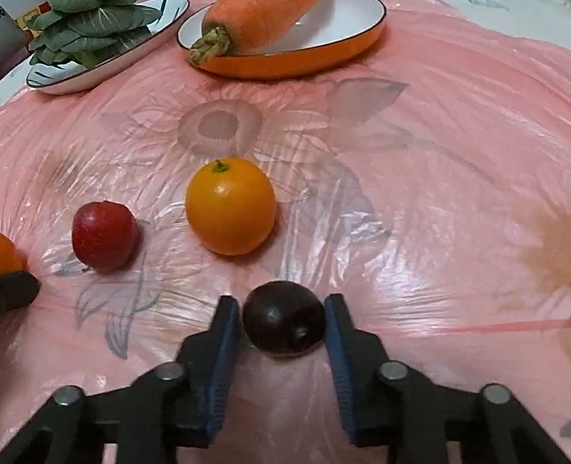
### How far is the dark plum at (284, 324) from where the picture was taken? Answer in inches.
4.1 inches.

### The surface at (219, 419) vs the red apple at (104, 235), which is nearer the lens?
It looks like the surface at (219, 419) is nearer.

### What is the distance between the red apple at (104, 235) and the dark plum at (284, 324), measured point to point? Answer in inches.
Roughly 3.2 inches in a straight line.

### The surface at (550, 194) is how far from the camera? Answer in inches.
5.0 inches.

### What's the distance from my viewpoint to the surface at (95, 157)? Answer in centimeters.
The surface at (95, 157) sits about 18.1 centimeters away.

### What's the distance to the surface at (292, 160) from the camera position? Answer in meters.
It's about 0.161 meters away.

